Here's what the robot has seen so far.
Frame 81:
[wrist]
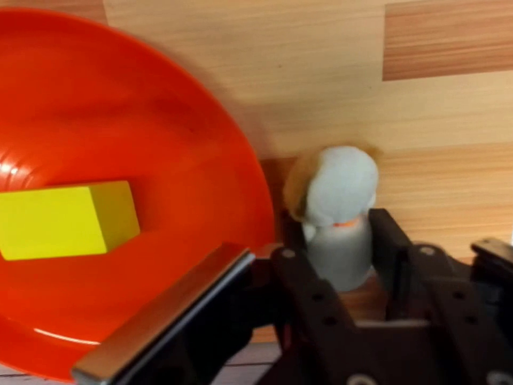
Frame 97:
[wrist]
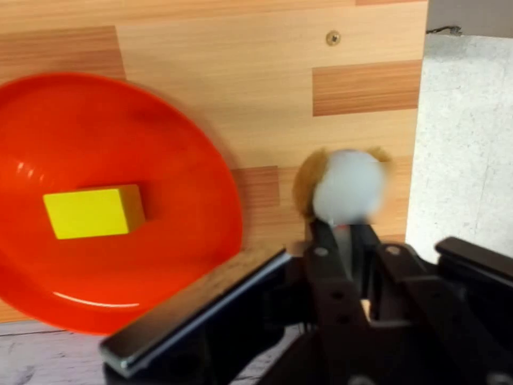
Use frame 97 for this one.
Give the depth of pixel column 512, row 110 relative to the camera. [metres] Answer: 0.811
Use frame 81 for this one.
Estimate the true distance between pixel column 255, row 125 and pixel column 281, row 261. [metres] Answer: 0.078
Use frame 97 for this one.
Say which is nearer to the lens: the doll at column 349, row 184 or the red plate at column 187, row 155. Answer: doll
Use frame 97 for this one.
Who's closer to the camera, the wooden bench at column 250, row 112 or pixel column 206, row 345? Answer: pixel column 206, row 345
